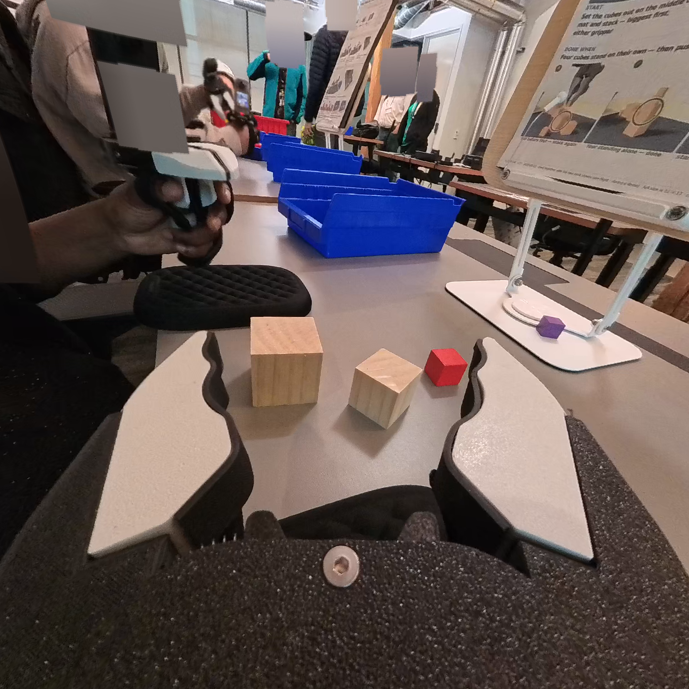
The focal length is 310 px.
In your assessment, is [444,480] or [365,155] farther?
[365,155]

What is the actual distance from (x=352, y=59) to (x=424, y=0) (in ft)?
16.268

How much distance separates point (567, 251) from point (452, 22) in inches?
215.08

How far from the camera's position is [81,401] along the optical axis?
0.743ft

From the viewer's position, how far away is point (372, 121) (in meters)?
4.361

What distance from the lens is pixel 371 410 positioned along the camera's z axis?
23.8 centimetres

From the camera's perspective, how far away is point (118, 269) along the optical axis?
0.347 metres

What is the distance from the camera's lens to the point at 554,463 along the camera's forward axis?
0.070 metres

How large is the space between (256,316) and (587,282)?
2.116 feet

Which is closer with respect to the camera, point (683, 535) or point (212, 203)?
point (683, 535)

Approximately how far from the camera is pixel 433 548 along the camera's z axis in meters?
0.051

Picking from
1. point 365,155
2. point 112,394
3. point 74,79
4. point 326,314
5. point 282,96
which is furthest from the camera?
point 365,155

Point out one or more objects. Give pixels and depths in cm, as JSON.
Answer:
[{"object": "table", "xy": [375, 302], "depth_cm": 41.5}]

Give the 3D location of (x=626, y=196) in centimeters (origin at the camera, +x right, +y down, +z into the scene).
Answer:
(26.4, -13.7, 29.4)

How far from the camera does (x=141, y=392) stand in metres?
0.089

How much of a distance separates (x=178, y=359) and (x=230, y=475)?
0.172 feet

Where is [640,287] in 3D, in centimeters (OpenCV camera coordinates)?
(157.0, -29.8, 165.7)

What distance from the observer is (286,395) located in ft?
0.776
